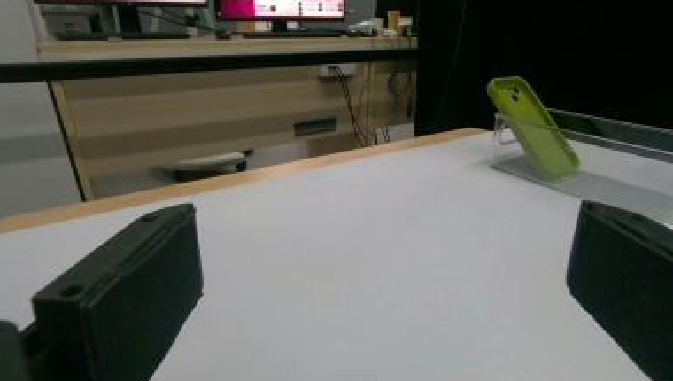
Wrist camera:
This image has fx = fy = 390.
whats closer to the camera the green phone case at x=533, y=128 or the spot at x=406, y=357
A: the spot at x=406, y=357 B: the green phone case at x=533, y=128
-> A
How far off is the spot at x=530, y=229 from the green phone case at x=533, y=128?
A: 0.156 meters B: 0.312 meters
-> A
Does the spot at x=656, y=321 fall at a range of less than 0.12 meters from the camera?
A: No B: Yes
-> B
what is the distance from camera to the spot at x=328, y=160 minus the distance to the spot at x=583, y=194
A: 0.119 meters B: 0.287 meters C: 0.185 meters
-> C
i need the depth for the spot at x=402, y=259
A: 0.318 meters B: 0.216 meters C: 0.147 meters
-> A
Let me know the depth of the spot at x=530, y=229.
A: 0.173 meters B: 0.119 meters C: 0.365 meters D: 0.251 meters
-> C
